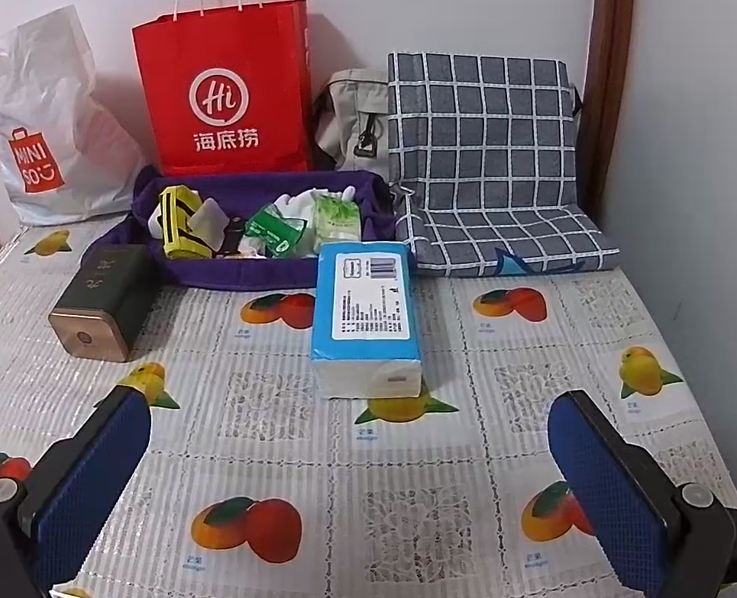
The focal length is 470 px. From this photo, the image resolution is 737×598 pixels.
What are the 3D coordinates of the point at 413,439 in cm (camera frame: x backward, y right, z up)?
(-37.4, 3.7, -11.6)

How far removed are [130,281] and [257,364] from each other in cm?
15.8

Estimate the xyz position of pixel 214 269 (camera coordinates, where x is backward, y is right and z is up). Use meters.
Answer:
(-0.498, -0.168, 0.031)

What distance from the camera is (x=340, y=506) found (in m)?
0.331

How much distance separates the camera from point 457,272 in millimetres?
520

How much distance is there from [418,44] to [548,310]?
0.458 meters

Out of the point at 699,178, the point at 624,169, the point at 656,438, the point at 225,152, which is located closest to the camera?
the point at 656,438

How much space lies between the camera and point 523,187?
609 mm

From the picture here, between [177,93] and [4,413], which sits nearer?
[4,413]

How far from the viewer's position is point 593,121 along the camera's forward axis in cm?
70.9

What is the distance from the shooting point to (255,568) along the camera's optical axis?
0.290 meters

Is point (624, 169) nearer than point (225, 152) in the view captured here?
No

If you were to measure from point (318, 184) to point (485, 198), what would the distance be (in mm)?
234

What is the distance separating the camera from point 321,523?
1.049 feet

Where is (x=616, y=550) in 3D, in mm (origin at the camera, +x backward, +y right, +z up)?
(-75, 49, -51)

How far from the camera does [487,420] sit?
0.385m

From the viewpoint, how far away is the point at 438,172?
589 mm

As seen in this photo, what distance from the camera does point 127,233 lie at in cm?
54.4

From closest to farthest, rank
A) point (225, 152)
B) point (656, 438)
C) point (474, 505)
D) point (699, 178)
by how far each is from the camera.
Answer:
point (474, 505) → point (656, 438) → point (699, 178) → point (225, 152)

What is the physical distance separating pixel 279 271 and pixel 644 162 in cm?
57.6

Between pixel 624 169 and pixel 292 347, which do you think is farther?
pixel 624 169

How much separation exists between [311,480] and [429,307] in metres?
0.225

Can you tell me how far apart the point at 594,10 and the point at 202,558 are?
2.917 feet
